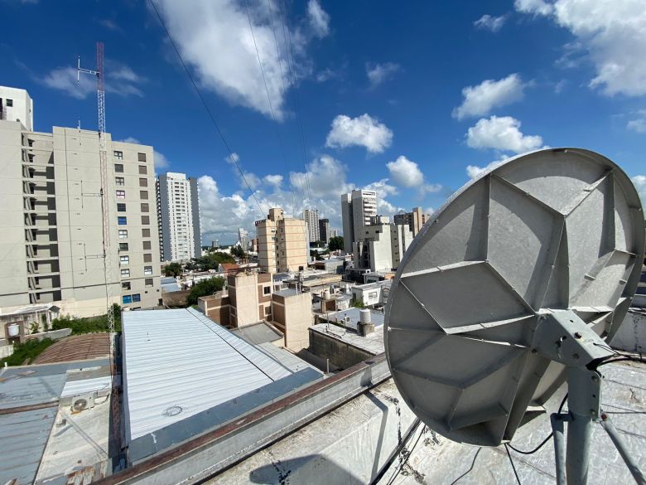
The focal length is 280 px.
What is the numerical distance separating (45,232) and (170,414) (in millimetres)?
32732

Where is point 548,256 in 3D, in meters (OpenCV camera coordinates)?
(1.93, 0.12, 2.37)

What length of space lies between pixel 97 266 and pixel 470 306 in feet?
118

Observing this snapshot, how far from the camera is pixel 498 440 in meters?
2.57

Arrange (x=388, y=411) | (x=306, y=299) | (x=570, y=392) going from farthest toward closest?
(x=306, y=299)
(x=388, y=411)
(x=570, y=392)

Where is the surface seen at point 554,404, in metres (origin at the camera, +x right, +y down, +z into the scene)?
(3.76, 2.64, 4.51)

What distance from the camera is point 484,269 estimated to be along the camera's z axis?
2297 mm

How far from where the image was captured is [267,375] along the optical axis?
28.3ft

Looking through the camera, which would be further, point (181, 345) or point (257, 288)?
point (257, 288)

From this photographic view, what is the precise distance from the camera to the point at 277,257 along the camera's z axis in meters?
53.9

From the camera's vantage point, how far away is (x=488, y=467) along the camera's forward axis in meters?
3.75

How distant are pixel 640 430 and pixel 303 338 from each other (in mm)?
18419

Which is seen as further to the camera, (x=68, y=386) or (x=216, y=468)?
(x=68, y=386)

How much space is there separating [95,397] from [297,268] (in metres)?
44.0

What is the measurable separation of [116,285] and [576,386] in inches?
1412

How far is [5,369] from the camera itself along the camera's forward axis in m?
12.2

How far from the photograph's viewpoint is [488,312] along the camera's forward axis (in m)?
2.35

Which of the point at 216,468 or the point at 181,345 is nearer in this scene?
the point at 216,468

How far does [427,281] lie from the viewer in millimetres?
2344

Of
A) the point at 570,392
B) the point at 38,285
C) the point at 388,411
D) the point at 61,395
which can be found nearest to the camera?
the point at 570,392

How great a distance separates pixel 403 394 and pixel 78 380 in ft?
43.7

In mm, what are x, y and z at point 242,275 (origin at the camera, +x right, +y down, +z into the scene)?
(-6252, 2565, 21484)

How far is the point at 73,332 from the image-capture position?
23484 mm
